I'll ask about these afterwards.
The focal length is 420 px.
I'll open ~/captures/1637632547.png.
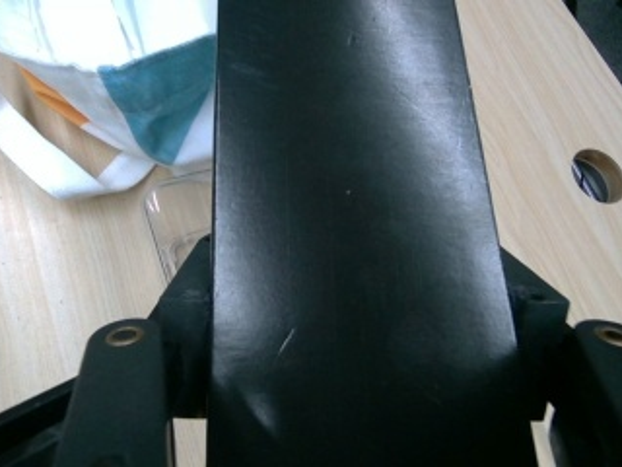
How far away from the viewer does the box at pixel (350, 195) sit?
7.9 cm
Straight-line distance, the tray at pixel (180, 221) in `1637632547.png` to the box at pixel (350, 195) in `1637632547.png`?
20.8 cm
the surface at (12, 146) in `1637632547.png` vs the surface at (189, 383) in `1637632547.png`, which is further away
The surface at (12, 146) in `1637632547.png`
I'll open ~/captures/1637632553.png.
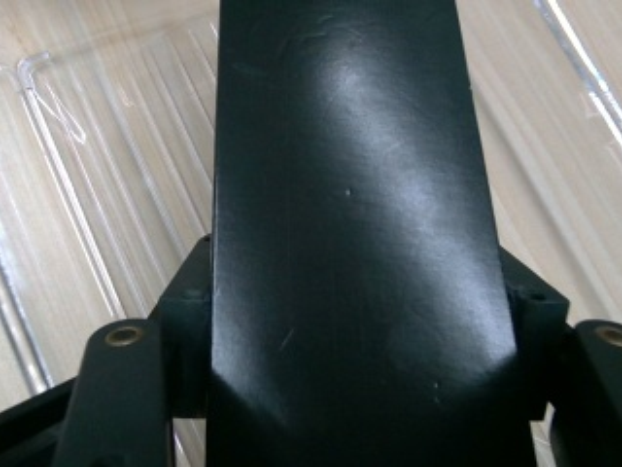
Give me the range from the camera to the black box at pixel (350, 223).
7.7 cm
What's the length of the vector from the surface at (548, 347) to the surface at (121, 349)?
7.2 cm
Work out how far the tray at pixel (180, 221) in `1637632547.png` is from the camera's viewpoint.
26.6 cm
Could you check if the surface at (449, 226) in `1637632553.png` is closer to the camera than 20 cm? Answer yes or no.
Yes
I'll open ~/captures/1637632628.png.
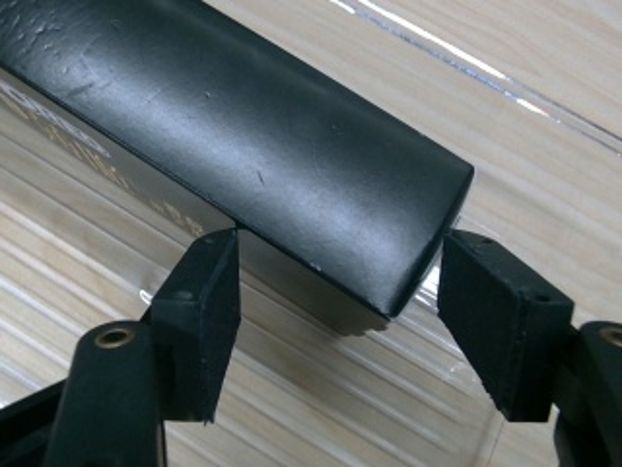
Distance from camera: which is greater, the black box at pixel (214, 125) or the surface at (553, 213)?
The surface at (553, 213)
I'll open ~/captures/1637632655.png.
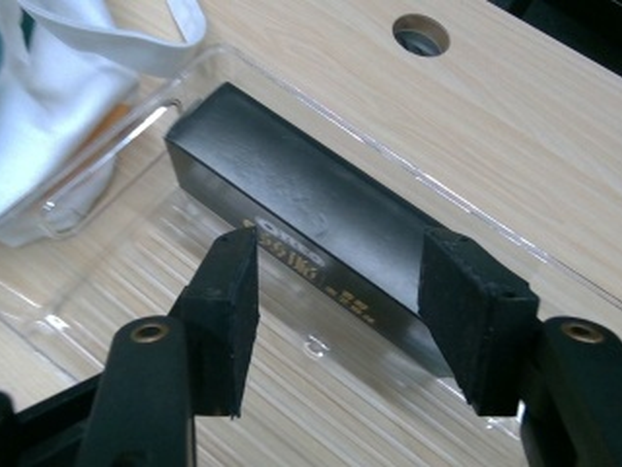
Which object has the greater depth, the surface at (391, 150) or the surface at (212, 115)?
The surface at (391, 150)
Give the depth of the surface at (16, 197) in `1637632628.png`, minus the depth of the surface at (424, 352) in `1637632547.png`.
8.2 cm
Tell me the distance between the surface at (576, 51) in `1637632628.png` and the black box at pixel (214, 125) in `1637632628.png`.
20.1 cm
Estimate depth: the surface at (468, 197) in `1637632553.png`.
8.0 cm
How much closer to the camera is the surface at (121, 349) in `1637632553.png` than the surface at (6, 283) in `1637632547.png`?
17.0 cm
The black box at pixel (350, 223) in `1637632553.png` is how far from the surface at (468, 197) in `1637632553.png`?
2.3 cm
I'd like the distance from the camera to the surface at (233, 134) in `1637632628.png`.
11.2 cm
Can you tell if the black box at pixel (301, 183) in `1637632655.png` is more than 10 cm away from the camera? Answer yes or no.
Yes
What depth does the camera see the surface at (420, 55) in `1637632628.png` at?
19.9 cm
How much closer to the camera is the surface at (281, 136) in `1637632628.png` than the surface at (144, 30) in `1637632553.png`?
8.6 cm
